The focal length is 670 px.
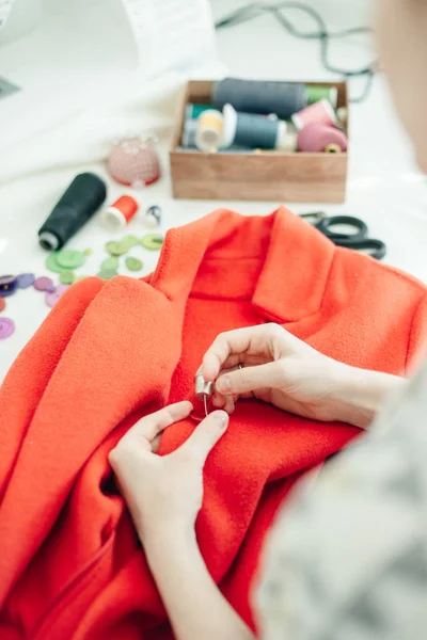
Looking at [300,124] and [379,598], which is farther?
[300,124]

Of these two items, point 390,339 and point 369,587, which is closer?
point 369,587

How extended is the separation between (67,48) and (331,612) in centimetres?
116

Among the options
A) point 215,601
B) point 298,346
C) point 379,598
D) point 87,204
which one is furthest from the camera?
point 87,204

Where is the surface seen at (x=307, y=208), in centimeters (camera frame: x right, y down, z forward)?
(15, -18, 106)

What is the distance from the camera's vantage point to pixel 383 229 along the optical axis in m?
1.01

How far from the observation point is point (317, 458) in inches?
25.8

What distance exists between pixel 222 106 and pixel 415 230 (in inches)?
16.1

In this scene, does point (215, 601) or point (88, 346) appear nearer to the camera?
point (215, 601)

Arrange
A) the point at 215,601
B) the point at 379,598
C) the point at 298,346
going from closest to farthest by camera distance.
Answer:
the point at 379,598 < the point at 215,601 < the point at 298,346

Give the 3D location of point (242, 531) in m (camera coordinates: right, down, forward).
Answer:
(0.03, 0.19, 0.61)

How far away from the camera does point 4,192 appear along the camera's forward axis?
109cm

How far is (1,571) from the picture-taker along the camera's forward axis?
1.82 feet

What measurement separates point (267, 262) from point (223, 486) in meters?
0.32

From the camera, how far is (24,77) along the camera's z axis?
1172 mm

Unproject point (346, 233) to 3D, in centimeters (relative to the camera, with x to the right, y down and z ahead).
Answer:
(20, -13, 102)

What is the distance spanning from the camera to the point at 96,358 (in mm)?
686

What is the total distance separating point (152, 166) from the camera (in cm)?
110

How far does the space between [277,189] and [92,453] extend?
23.2 inches

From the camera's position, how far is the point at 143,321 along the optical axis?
2.41 ft

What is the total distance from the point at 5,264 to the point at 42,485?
48 cm

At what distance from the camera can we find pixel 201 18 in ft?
4.05

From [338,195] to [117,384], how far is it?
0.55 meters
